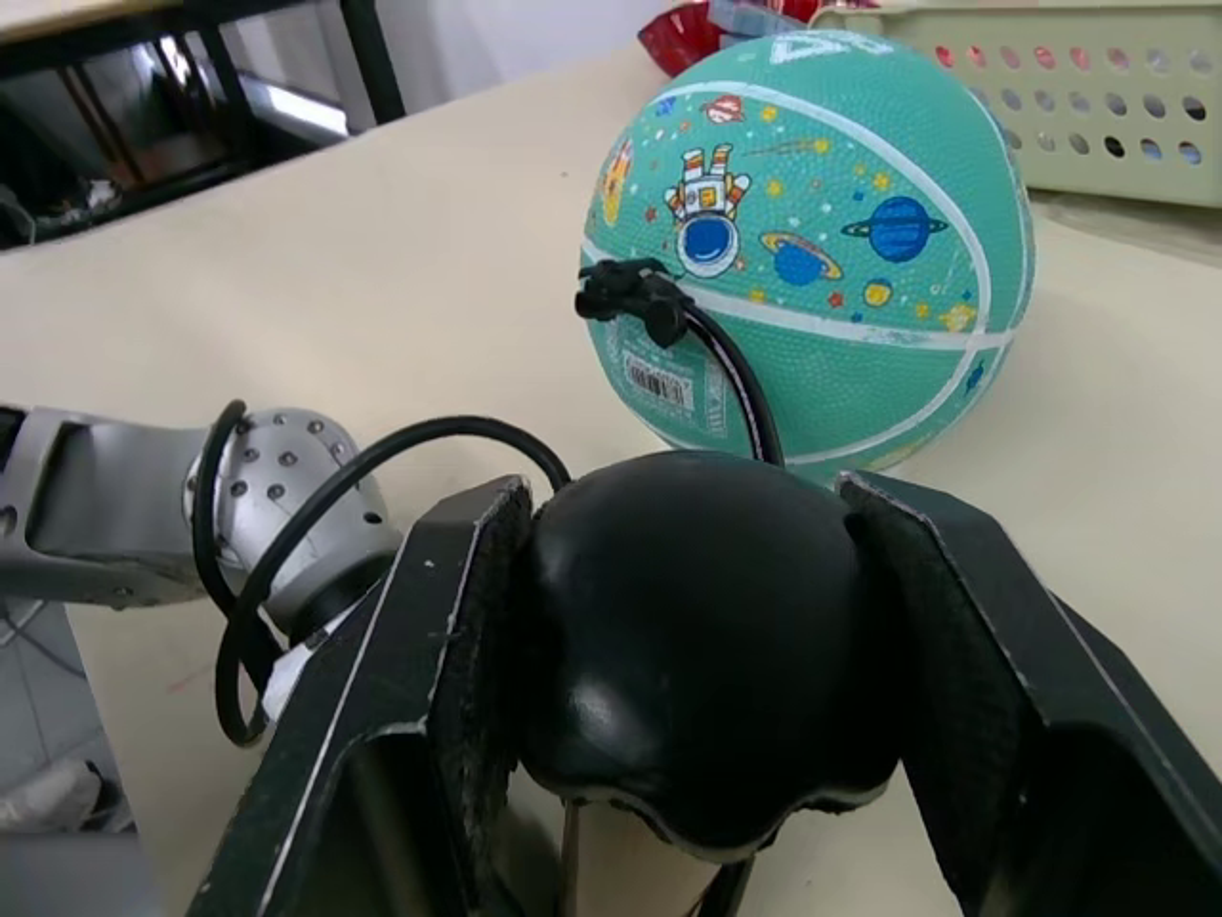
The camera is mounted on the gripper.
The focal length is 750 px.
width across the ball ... 5.3 inches.
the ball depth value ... 7.9 inches.
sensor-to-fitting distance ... 8.2 inches.
